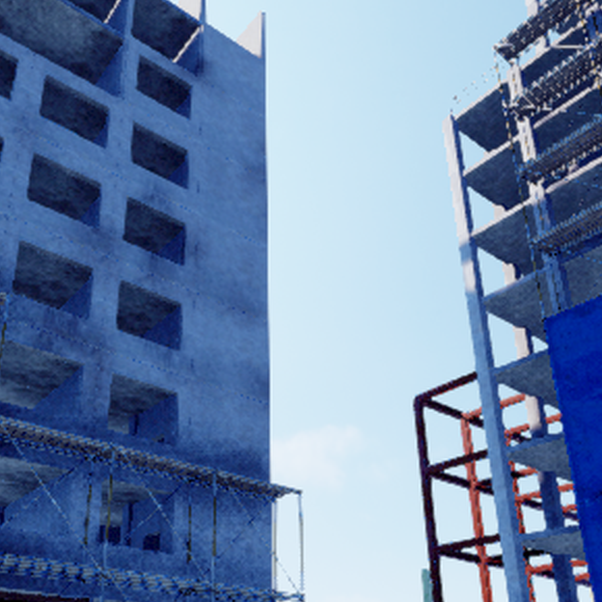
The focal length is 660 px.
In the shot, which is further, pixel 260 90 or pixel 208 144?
pixel 260 90

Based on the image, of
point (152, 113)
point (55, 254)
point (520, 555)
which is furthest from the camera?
point (152, 113)

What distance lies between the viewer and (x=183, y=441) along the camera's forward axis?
24075 mm

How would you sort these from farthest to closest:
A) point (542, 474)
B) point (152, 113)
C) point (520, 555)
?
point (542, 474) > point (152, 113) > point (520, 555)

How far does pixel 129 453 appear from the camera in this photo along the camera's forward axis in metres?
20.3

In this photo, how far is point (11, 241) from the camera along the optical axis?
22743mm

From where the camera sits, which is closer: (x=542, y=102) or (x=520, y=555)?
(x=520, y=555)

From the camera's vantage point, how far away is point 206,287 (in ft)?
93.3

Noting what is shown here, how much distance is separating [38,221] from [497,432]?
21.9m

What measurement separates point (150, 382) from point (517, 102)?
76.9 ft

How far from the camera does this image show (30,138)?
25.4m

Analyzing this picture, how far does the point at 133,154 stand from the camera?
31958mm

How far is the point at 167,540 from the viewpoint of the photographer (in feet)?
74.8

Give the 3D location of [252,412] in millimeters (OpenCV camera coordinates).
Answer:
(-2145, 4680, 27159)

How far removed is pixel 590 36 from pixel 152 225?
22580mm

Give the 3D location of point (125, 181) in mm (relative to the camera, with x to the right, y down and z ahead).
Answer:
(-7392, -4716, 27846)

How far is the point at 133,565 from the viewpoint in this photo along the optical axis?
20.4 meters

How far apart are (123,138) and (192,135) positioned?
158 inches

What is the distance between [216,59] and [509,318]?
1988 centimetres

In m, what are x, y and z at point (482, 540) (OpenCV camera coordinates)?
(8.00, 10.93, 30.06)

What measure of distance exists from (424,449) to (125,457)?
62.4ft

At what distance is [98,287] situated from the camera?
24.5 meters

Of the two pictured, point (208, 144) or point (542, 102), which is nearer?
point (208, 144)
